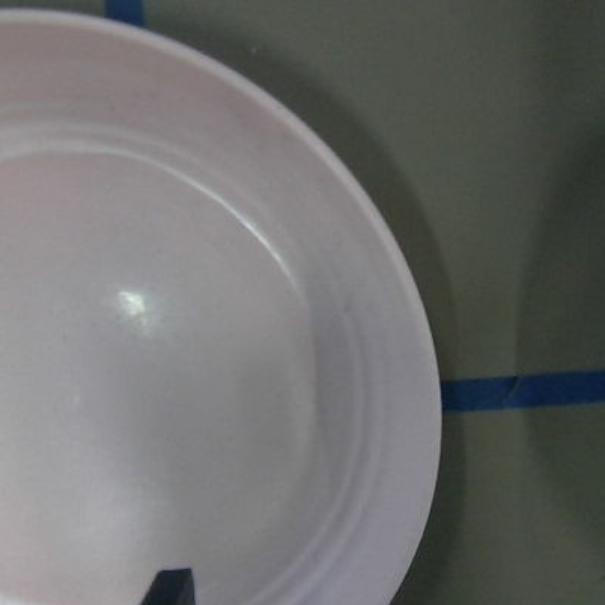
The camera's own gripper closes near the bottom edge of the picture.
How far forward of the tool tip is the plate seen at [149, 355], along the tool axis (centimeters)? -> 4.6cm.
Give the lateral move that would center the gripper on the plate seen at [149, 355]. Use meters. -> My estimate is 0.070m to the left.
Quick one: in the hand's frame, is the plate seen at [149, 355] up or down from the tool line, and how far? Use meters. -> Shift 0.046m up.
